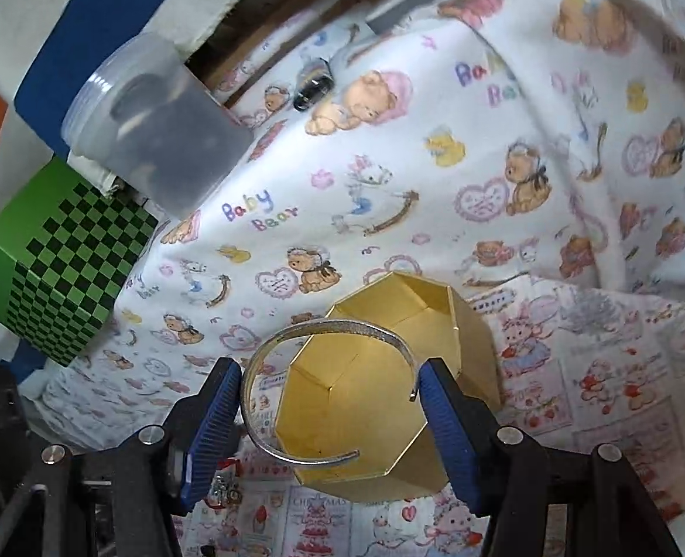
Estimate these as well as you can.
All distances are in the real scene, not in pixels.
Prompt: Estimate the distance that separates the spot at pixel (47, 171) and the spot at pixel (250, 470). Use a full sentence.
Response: Measured point to point, the spot at pixel (47, 171) and the spot at pixel (250, 470) are 31.1 cm apart.

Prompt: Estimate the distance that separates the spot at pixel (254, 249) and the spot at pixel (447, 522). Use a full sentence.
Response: Measured point to point, the spot at pixel (254, 249) and the spot at pixel (447, 522) are 17.4 cm apart.

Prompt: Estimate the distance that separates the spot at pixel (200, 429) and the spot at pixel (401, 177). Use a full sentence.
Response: Measured point to point, the spot at pixel (200, 429) and the spot at pixel (401, 177) are 12.7 cm apart.

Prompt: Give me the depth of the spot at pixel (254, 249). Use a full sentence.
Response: Seen from the camera, the spot at pixel (254, 249) lies at a depth of 20.0 cm.

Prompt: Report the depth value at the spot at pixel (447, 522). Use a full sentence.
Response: In this image, the depth of the spot at pixel (447, 522) is roughly 12.9 cm.

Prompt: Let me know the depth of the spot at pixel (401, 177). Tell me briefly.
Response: The spot at pixel (401, 177) sits 15.3 cm from the camera.

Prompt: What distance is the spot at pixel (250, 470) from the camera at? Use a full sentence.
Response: From the lens, the spot at pixel (250, 470) is about 23.8 cm away.

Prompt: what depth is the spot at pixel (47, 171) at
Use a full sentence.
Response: From the lens, the spot at pixel (47, 171) is about 23.2 cm away.

